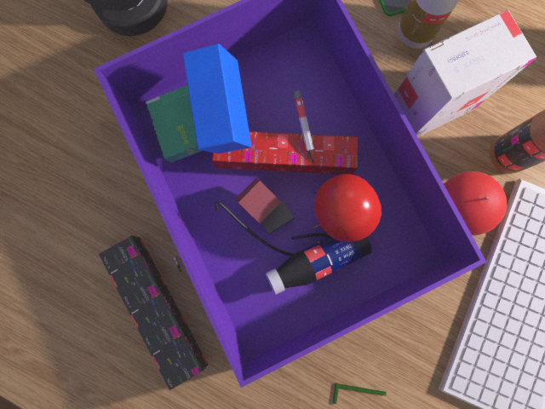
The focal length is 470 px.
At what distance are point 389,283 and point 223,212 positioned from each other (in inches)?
9.60

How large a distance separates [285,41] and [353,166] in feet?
0.715

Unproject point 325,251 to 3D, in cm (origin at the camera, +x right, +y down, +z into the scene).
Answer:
(6.7, 5.9, 58.5)

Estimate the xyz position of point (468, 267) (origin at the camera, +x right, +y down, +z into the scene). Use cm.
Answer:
(21.5, 7.0, 51.2)

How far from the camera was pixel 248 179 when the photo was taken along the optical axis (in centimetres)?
64.8

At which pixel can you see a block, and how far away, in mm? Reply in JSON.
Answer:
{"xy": [258, 200], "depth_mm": 582}

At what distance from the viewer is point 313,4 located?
2.100 feet

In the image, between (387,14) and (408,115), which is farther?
(387,14)

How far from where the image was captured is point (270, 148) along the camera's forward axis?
0.608 m

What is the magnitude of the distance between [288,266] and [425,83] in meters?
0.269

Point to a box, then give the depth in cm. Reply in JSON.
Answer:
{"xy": [462, 72], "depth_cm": 49.4}

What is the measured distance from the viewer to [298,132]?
65.6cm

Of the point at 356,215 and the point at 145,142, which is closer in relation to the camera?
the point at 356,215

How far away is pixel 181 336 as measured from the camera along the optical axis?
1.918 feet

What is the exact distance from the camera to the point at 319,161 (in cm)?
60.5

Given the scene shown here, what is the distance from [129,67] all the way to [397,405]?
547mm

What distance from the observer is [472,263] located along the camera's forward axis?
1.690ft

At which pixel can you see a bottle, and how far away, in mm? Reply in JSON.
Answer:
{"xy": [317, 262], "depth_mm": 580}

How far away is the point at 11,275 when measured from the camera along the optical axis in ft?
2.087

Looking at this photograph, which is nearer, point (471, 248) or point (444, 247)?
point (471, 248)
